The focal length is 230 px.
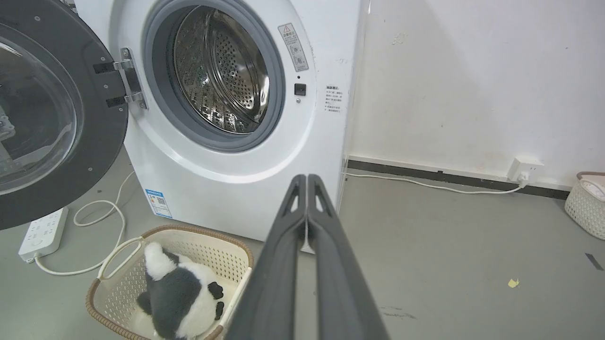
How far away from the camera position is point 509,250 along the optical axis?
0.708 m

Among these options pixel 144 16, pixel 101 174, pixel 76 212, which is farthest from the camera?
pixel 76 212

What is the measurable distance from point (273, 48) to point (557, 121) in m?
1.037

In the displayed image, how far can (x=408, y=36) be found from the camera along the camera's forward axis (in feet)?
2.567

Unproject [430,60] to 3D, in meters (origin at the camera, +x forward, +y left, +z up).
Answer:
(0.802, -0.449, 0.375)

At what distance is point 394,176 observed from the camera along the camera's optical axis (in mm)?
1050

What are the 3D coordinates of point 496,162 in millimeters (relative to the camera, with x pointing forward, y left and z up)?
(919, -784, 22)

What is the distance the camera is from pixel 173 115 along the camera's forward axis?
0.565 m

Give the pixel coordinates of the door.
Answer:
(43, 108)

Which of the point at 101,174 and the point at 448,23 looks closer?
the point at 101,174

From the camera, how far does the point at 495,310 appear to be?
55.6 cm

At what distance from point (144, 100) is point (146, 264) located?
387mm

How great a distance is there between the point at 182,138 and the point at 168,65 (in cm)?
17.7

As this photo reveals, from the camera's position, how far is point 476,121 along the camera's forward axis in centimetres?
86.1

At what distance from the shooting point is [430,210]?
871 millimetres

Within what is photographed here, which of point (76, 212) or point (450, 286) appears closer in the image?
point (450, 286)

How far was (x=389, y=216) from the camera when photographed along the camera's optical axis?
0.843m

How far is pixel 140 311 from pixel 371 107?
0.970 meters
